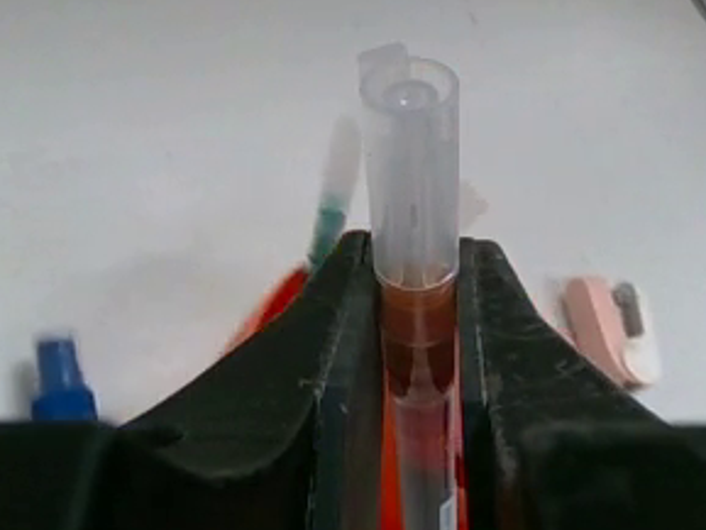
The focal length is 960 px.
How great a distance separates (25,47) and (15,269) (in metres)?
0.113

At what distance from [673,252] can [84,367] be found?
366 millimetres

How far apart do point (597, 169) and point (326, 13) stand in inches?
7.73

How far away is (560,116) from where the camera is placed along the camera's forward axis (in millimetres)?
603

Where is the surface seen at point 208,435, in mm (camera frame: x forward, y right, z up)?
(77, -11, -13)

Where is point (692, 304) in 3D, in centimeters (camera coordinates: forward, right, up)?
(57.5, 20.9, -2.5)

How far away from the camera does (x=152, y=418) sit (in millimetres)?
85

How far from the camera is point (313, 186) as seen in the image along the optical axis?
48.5cm

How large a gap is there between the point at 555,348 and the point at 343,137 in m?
0.419

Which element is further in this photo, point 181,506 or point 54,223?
point 54,223

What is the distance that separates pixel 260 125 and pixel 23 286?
0.145 meters

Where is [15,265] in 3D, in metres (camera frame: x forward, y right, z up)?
(0.399, -0.132, 0.001)

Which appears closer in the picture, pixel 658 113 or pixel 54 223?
pixel 54 223

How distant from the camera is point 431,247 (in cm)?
12.1

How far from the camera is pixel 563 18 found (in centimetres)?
65.4

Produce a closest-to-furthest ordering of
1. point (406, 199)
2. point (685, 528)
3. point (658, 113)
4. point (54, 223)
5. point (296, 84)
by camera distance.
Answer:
point (685, 528) < point (406, 199) < point (54, 223) < point (296, 84) < point (658, 113)

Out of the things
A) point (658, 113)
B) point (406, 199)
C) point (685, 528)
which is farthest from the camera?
point (658, 113)

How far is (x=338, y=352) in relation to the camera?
0.322 feet

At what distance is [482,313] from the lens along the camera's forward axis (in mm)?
107

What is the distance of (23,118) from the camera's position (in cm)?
43.0

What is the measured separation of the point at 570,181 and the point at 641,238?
0.058m

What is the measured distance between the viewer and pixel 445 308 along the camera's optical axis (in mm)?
127
